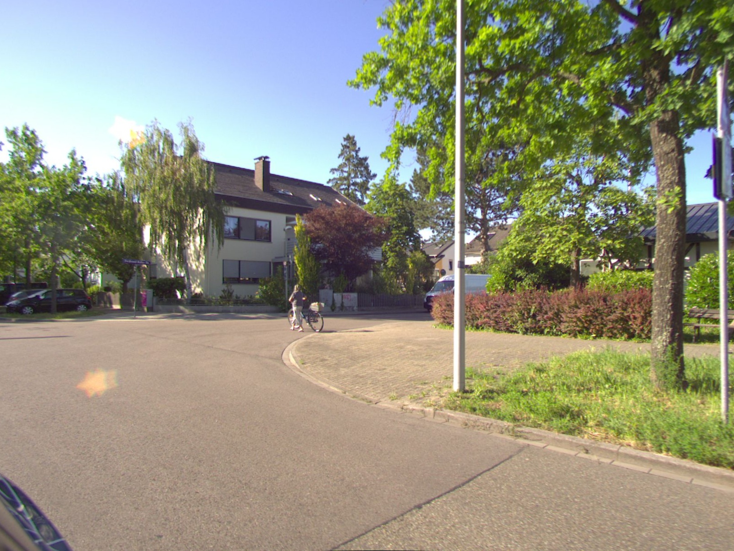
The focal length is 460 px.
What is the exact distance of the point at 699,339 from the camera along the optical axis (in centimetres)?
1069

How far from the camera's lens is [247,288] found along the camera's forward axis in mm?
29988

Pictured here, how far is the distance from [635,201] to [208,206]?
67.0 ft

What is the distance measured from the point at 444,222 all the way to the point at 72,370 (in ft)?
97.7

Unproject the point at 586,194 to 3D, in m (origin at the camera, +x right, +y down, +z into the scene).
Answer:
(7.72, -2.77, 15.85)

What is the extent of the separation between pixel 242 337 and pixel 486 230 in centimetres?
2804

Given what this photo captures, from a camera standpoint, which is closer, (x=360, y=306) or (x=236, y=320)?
(x=236, y=320)

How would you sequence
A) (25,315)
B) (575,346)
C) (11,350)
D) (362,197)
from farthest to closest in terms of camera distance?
1. (362,197)
2. (25,315)
3. (11,350)
4. (575,346)

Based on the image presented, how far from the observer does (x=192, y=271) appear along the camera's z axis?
96.3 feet

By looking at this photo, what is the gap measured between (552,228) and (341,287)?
14347 millimetres

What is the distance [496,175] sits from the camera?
385 inches

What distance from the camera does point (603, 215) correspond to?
1542cm

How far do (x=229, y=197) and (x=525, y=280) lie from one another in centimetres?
1959

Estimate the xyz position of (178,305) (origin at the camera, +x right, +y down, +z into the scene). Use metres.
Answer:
(-10.65, 1.64, 26.20)

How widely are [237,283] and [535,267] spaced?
19.1 metres

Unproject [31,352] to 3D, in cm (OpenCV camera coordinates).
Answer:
(-792, 177, 1108)

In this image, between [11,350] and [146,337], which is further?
[146,337]

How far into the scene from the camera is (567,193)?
1644cm

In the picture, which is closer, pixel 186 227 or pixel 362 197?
pixel 186 227

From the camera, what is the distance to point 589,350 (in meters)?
9.85

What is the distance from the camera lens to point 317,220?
2687 cm

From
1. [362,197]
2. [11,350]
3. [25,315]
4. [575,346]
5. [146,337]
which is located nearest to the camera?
[575,346]

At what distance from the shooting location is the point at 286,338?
1458 centimetres
